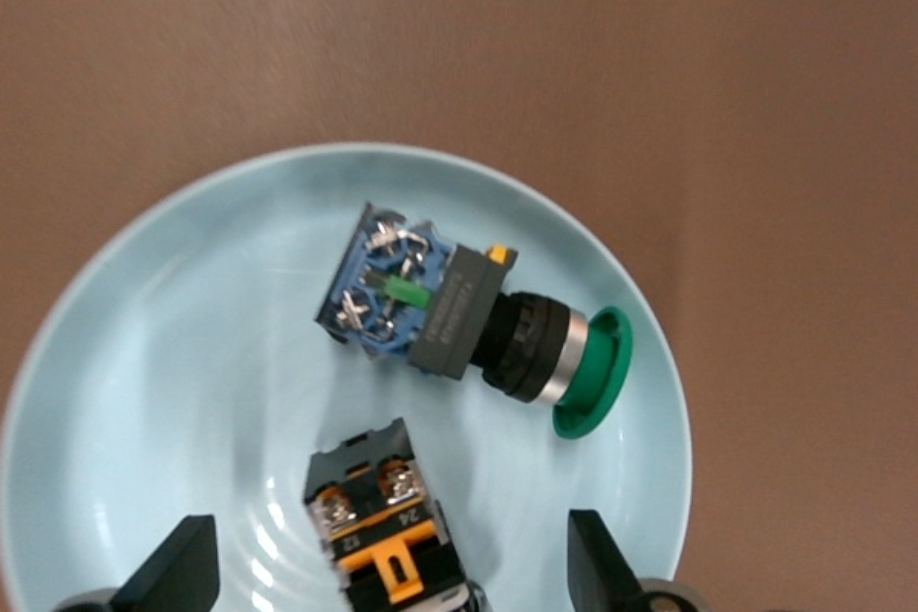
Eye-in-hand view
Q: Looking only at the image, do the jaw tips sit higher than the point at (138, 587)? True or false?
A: True.
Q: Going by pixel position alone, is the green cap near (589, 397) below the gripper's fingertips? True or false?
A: False.
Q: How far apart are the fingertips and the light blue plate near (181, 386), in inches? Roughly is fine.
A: The light blue plate near (181, 386) is 3 inches away.
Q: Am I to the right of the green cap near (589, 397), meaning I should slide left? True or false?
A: false
